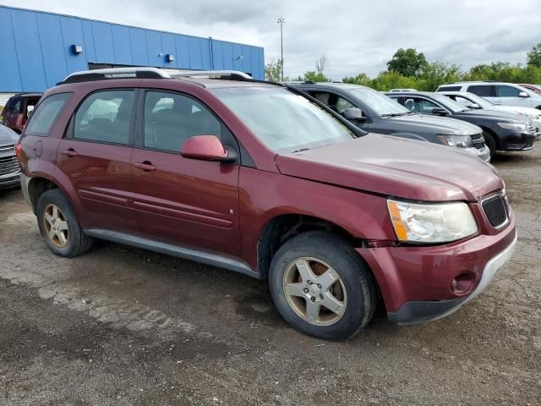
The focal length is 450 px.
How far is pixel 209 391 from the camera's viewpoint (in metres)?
2.48

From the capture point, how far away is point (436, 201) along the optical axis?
8.37ft

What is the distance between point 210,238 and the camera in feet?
11.0

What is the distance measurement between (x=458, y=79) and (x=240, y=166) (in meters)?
34.6

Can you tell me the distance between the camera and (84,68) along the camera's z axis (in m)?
23.8

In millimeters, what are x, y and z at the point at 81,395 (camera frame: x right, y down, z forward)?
(-1035, 1054, 2465)

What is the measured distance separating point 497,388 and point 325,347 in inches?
38.9

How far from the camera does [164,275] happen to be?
13.4 feet

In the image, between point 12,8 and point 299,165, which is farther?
point 12,8

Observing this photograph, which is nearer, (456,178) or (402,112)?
(456,178)

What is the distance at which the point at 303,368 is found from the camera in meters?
2.67

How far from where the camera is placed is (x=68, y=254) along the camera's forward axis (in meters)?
4.49

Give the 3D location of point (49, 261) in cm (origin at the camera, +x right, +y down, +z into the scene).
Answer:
(-220, 59, 448)

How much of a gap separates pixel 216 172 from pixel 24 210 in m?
4.76

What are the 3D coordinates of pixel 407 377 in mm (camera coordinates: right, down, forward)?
(782, 1000, 2578)

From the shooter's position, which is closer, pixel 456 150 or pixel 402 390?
pixel 402 390

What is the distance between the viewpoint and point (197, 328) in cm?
314

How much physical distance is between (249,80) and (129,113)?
1.15m

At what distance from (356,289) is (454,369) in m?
0.73

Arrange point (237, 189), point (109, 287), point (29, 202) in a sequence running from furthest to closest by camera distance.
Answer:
point (29, 202) > point (109, 287) > point (237, 189)

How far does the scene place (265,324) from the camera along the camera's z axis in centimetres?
319

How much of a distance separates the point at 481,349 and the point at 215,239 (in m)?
1.91

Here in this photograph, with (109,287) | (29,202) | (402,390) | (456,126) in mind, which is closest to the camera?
(402,390)
